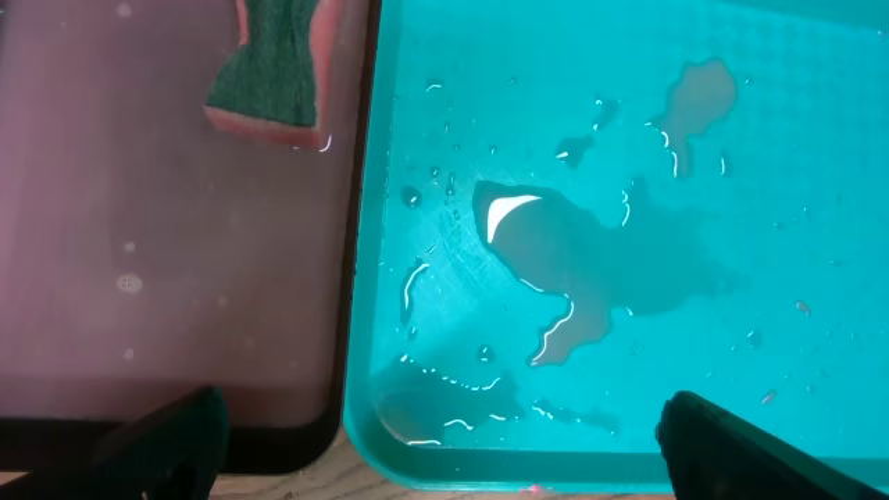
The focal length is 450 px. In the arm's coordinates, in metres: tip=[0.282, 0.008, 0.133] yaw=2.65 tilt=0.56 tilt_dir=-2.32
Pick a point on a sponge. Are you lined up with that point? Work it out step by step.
Sponge: at (270, 92)
Going straight down, the gripper lands at: (401, 340)
Gap right in the picture ≈ -0.063 m
Gap up in the picture ≈ 0.114 m
Picture right, in the arm's axes = (cos(yaw), sin(yaw)) = (cos(2.65), sin(2.65)) = (-0.882, 0.472)
Picture up, in the arm's axes = (-sin(yaw), cos(yaw)) = (-0.472, -0.882)
Move = gap right * picture right + gap up * picture up = -0.063 * (-0.882, 0.472) + 0.114 * (-0.472, -0.882) = (0.002, -0.130) m
Goal = tip + move = (0.282, 0.008) + (0.002, -0.130) = (0.284, -0.122) m
Length of the move = sqrt(0.002^2 + (-0.130)^2) = 0.130 m
Lined up (within 0.02 m)? 0.130 >= 0.02, so no
